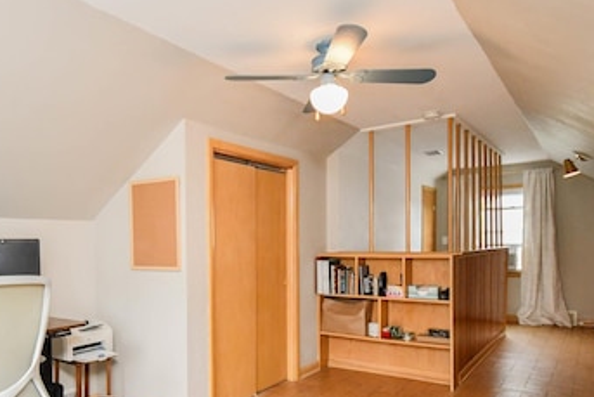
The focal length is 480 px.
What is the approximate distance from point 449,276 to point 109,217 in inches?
120

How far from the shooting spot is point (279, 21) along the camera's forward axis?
257 centimetres

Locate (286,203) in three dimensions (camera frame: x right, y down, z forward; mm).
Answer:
(-125, 64, 4574)

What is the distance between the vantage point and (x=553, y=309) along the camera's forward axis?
305 inches

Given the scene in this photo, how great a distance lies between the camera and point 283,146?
4.46 meters

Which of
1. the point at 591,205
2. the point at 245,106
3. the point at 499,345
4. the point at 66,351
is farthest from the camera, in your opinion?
the point at 591,205

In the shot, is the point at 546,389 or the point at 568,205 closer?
the point at 546,389

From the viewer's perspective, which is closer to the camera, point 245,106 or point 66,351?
point 66,351

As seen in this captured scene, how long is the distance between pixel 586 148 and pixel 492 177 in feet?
6.12

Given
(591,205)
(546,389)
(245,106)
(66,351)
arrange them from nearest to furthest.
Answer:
(66,351) → (245,106) → (546,389) → (591,205)

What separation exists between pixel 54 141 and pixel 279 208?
85.1 inches

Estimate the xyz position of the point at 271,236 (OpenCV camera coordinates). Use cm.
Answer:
(-25, 35, 433)

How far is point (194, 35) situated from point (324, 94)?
0.82 meters

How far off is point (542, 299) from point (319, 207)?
15.3 feet

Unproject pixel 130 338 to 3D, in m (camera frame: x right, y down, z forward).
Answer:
(-1.26, 1.06, 3.43)

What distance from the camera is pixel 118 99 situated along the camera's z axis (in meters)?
2.84

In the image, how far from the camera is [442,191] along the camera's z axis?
28.7ft

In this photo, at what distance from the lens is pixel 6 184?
2.84 meters

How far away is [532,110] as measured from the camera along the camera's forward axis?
4.32 m

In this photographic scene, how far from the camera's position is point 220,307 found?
360 cm

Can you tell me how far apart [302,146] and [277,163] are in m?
0.39

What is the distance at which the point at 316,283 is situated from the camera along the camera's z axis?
489cm

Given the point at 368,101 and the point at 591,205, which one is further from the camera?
the point at 591,205
